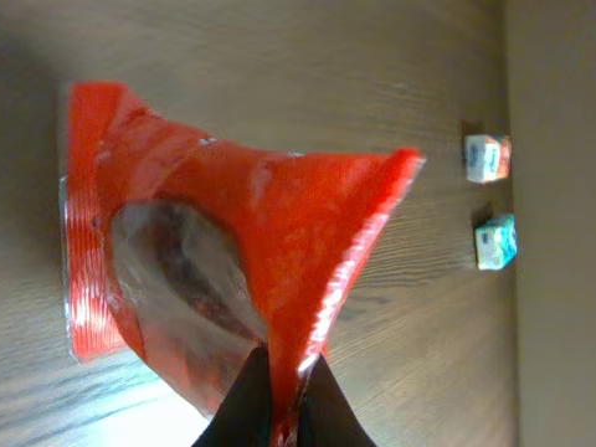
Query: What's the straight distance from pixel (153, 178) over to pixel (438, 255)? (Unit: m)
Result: around 0.362 m
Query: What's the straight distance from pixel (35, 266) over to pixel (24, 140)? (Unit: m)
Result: around 0.052 m
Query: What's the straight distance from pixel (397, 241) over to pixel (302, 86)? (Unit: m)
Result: around 0.168 m
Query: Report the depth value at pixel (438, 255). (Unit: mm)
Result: around 434 mm
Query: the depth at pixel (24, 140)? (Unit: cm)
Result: around 16.1 cm
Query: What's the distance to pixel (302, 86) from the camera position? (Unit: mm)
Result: around 288 mm
